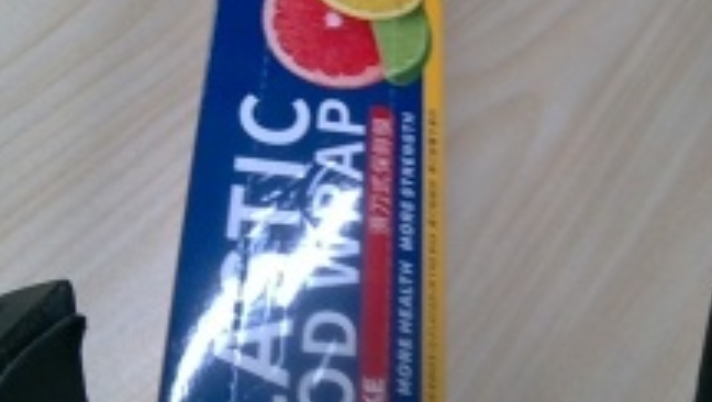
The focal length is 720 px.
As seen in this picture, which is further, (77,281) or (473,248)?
(473,248)

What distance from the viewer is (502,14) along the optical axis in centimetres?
24.1

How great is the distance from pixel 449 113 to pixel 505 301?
2.35 inches

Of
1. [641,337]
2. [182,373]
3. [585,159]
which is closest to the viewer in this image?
[182,373]

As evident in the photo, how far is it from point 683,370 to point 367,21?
130 mm

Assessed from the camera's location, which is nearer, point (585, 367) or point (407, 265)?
point (407, 265)

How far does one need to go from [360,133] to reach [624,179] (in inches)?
4.38

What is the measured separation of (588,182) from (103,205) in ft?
0.459

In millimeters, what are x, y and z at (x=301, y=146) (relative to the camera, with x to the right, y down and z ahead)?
(-11, -10, 143)

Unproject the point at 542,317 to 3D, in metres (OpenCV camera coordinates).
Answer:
(0.051, 0.032, 0.197)

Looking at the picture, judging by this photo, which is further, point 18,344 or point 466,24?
point 466,24

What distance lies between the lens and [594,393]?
0.626 ft

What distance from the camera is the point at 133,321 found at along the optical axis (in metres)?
0.173

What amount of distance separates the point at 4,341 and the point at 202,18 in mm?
157

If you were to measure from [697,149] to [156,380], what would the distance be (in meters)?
0.180

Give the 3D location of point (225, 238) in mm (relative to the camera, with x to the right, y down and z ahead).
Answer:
(-24, 7, 131)

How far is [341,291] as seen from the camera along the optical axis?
131 mm

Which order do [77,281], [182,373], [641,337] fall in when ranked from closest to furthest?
[182,373]
[77,281]
[641,337]

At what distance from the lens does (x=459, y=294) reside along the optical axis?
0.639 feet

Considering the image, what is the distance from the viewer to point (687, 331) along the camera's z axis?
0.672 ft

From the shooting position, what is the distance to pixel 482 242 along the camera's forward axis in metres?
0.203

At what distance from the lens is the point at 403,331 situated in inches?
5.12

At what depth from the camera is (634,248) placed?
213mm
